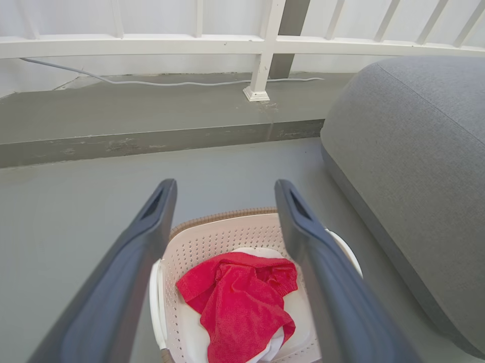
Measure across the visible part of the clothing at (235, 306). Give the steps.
Physical span ≈ 18.7 cm
Edges: (200, 322), (296, 281)
Span in the image = √((296 - 200)² + (322 - 281)²) = 104 px
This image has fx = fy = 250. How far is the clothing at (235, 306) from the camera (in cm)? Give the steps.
Distance from the camera = focal length × physical span / span in the image = 250 × 18.7 / 104 = 45.0 cm
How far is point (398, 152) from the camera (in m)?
0.414
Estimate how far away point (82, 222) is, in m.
0.529
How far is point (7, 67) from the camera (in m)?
0.656
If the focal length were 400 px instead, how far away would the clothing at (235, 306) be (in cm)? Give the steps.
Distance from the camera = focal length × physical span / span in the image = 400 × 18.7 / 104 = 71.9 cm
